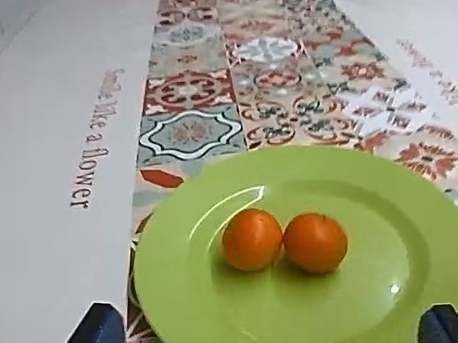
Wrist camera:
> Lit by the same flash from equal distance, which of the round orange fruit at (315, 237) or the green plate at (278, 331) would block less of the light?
the round orange fruit
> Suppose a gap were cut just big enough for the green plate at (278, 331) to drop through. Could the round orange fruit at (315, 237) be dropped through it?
yes
